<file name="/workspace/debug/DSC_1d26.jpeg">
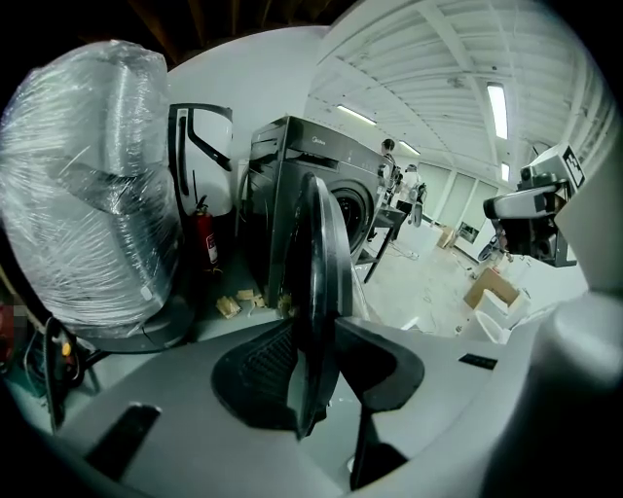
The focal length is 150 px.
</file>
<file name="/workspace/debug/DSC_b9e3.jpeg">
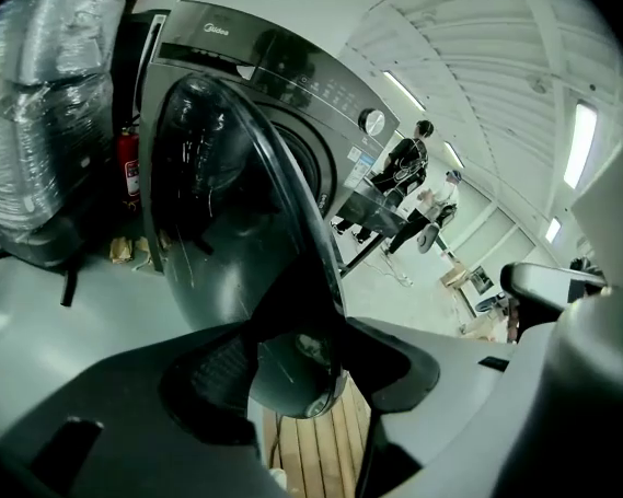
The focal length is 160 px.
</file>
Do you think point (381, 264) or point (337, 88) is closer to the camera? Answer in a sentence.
Looking at point (381, 264) and point (337, 88), the camera sits closer to point (337, 88).
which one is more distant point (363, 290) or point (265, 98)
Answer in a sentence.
Between point (363, 290) and point (265, 98), the one lying at greater depth is point (363, 290).
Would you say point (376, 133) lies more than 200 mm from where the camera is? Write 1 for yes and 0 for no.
1
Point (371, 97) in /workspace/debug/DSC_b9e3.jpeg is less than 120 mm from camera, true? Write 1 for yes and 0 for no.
0
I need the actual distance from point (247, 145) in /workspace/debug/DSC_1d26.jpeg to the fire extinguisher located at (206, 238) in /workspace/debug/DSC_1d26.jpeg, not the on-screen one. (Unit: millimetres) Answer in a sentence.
The distance from point (247, 145) in /workspace/debug/DSC_1d26.jpeg to the fire extinguisher located at (206, 238) in /workspace/debug/DSC_1d26.jpeg is 1015 mm.
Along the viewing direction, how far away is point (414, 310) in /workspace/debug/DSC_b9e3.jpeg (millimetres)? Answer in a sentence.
The estimated depth of point (414, 310) in /workspace/debug/DSC_b9e3.jpeg from the camera is 1943 mm.
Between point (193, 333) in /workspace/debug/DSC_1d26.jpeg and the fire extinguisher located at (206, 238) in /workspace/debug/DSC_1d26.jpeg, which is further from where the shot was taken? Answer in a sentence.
Ranking the fire extinguisher located at (206, 238) in /workspace/debug/DSC_1d26.jpeg and point (193, 333) in /workspace/debug/DSC_1d26.jpeg by depth, the farther comes out as the fire extinguisher located at (206, 238) in /workspace/debug/DSC_1d26.jpeg.
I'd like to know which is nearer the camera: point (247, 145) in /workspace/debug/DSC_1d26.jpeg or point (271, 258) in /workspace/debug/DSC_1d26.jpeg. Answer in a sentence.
In the depth comparison of point (247, 145) in /workspace/debug/DSC_1d26.jpeg and point (271, 258) in /workspace/debug/DSC_1d26.jpeg, the closer one is point (271, 258) in /workspace/debug/DSC_1d26.jpeg.
